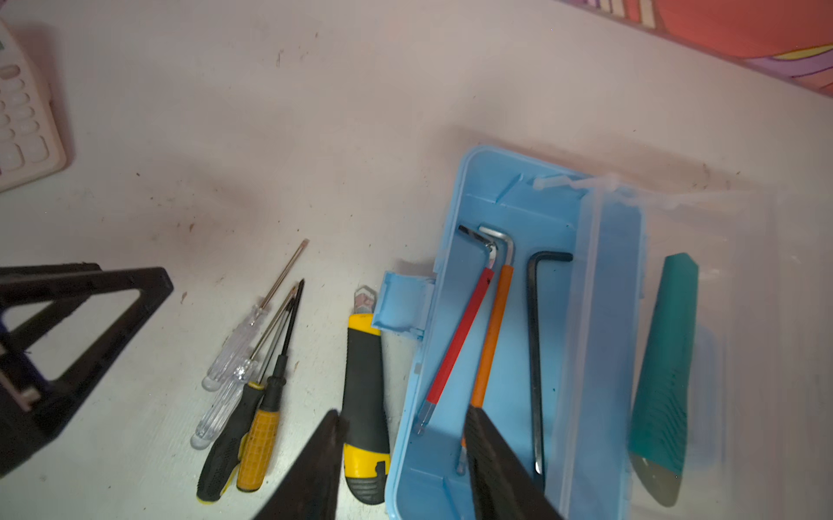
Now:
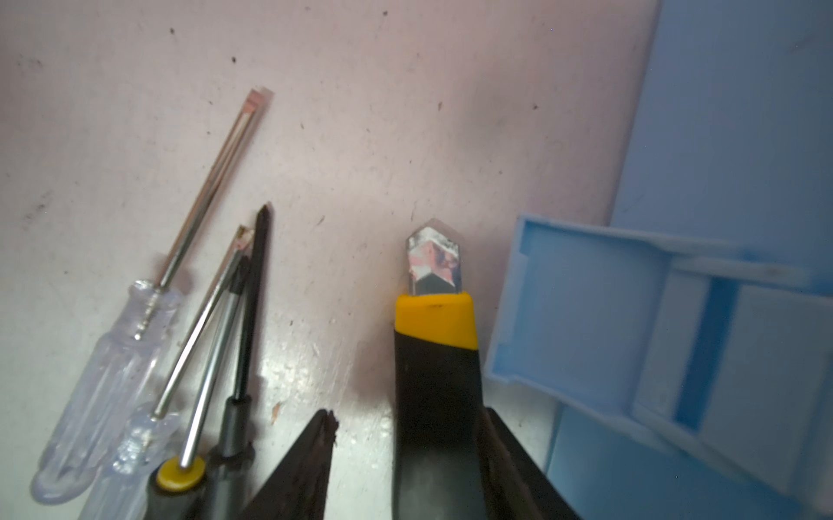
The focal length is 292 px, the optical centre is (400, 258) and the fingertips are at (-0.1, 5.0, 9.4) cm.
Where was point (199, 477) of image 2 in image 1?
[264, 386]
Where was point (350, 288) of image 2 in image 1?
[332, 312]
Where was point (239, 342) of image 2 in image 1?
[286, 332]
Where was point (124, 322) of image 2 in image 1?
[246, 320]
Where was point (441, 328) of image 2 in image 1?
[364, 325]
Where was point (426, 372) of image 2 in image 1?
[358, 343]
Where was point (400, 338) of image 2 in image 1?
[349, 330]
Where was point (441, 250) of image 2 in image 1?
[367, 296]
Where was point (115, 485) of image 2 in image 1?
[233, 385]
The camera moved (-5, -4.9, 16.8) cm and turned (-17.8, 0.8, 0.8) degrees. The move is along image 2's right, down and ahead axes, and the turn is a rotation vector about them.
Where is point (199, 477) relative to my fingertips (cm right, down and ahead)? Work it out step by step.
Match in image 1: (264, 386)
Lens distortion: small
With the camera's turn undone = (264, 386) rotated by (17.8, -0.8, -0.8) degrees = (271, 290)
Parallax in y = 290 − 477 = -187 px
Pixels from centre = 290 − 258 = 32 px
Depth = (focal length × move down − pixels from centre × move ahead) ÷ parallax = (292 × (-4.9) − 32 × 16.8) ÷ (-187) = (-1430.8 − 537.6) ÷ (-187) = -1968.4 ÷ (-187) = 10.5 cm
Right of the camera ≈ -7.2 cm
Down from the camera ≈ 7.4 cm
Offset = (right, down, depth) − fingertips = (-7.2, 7.4, 10.5) − (-0.1, 5.0, 9.4) = (-7.1, 2.4, 1.1) cm
Is that point where the fingertips would close? no
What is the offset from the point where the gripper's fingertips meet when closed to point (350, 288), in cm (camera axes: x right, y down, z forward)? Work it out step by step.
Match in image 1: (332, 312)
Lens distortion: small, but non-square pixels can throw off triangulation
Depth ≈ 11.1 cm
Right of the camera = (x − centre x) × depth ÷ focal length = (350 − 400) × 11.1 ÷ 292 = -1.9 cm
Down from the camera = (y − centre y) × depth ÷ focal length = (288 − 258) × 11.1 ÷ 292 = 1.1 cm
Offset = (right, down, depth) − fingertips = (-1.9, 1.1, 11.1) − (-0.1, 5.0, 9.4) = (-1.8, -3.9, 1.7) cm
Is that point where the fingertips would close? no
